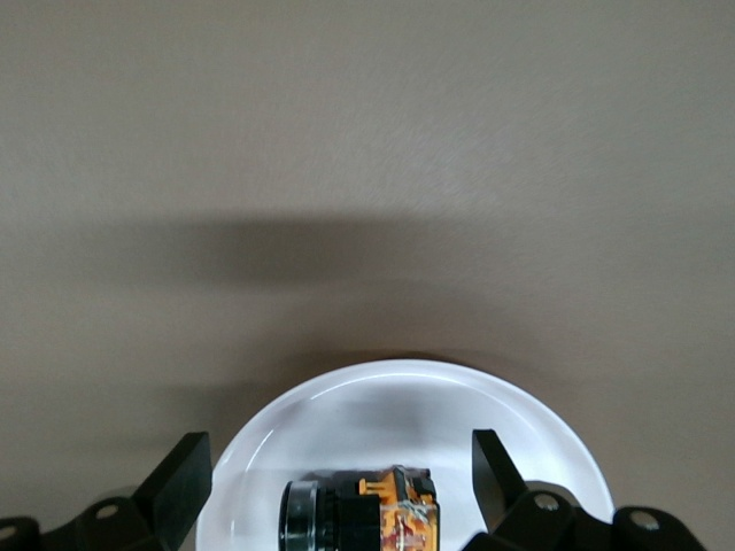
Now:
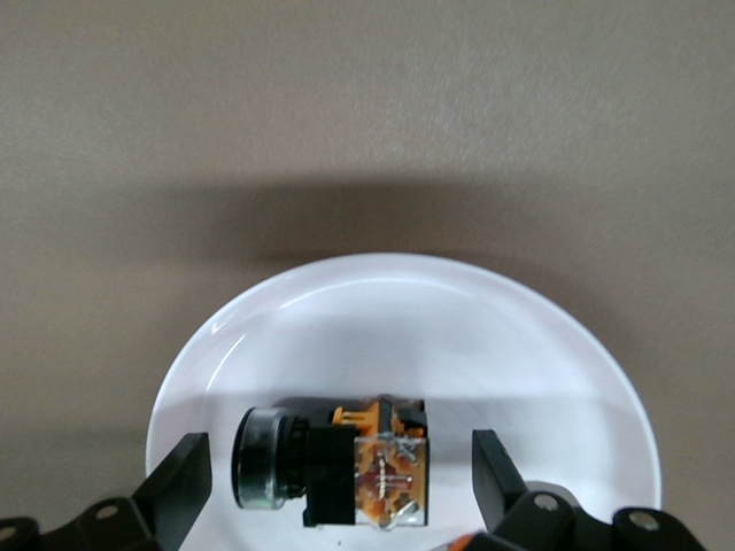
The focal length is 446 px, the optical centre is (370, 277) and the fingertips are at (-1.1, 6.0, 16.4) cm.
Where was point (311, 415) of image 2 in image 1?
[340, 486]
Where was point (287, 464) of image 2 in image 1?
[325, 530]
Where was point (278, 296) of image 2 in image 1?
[308, 391]
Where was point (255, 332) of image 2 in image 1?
[287, 419]
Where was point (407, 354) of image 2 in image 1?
[415, 432]
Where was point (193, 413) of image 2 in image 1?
[235, 489]
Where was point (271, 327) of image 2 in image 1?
[301, 414]
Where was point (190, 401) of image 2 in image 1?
[232, 478]
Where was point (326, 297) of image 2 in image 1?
[348, 390]
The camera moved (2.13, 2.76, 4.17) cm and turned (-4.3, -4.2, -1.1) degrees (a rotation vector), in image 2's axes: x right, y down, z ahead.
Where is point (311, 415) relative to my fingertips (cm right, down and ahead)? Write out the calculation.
Same point in image 1: (340, 486)
Lens distortion: small
Without the rotation = (340, 486) rotated by (4.3, 4.2, 1.1) degrees = (370, 446)
Shift in x = 370 - 311 = 59 px
Pixels from centre = 370 - 370 = 0 px
Depth = (focal length * move right - pixels from centre * move ahead) / shift = (446 * 2.13 - 0 * 4.17) / 59 = (949.98 - 0) / 59 = 949.98 / 59 = 16.1 cm
Right of the camera = (x - centre x) * depth / focal length = (311 - 370) * 16.1 / 446 = -2.1 cm
Down from the camera = (y - centre y) * depth / focal length = (415 - 277) * 16.1 / 446 = 5.0 cm
From the fingertips = (right, down, depth) - fingertips = (-2.1, 5.0, 16.1) - (-1.1, 6.0, 16.4) = (-1.0, -1.0, -0.3) cm
Between the fingers? maybe
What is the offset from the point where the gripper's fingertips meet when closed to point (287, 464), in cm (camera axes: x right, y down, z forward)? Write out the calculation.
Same point in image 1: (325, 530)
Lens distortion: small
Without the rotation = (325, 530) rotated by (4.3, 4.2, 1.1) degrees = (355, 486)
Shift in x = 355 - 287 = 68 px
Pixels from centre = 355 - 370 = -15 px
Depth = (focal length * move right - pixels from centre * move ahead) / shift = (446 * 2.13 - (-15) * 4.17) / 68 = (949.98 - (-62.55)) / 68 = 1012.53 / 68 = 14.9 cm
Right of the camera = (x - centre x) * depth / focal length = (287 - 370) * 14.9 / 446 = -2.8 cm
Down from the camera = (y - centre y) * depth / focal length = (464 - 277) * 14.9 / 446 = 6.2 cm
From the fingertips = (right, down, depth) - fingertips = (-2.8, 6.2, 14.9) - (-1.1, 6.0, 16.4) = (-1.7, 0.2, -1.5) cm
Between the fingers? yes
